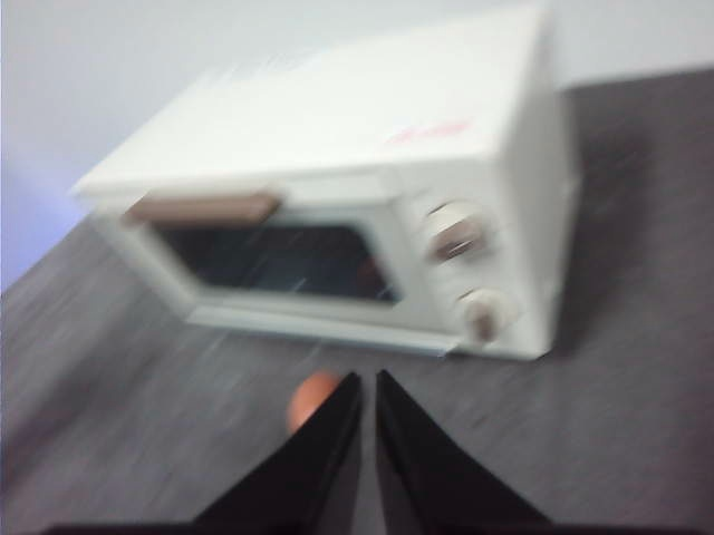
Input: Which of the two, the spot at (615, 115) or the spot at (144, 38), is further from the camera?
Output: spot at (144, 38)
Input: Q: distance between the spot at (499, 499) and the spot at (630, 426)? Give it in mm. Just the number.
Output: 312
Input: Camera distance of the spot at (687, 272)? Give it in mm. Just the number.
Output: 402
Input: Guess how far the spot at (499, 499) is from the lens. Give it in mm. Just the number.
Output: 70
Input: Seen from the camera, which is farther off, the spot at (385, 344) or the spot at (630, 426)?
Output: spot at (385, 344)
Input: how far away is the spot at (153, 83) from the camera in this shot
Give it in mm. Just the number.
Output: 877
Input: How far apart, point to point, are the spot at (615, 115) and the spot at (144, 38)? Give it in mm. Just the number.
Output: 714
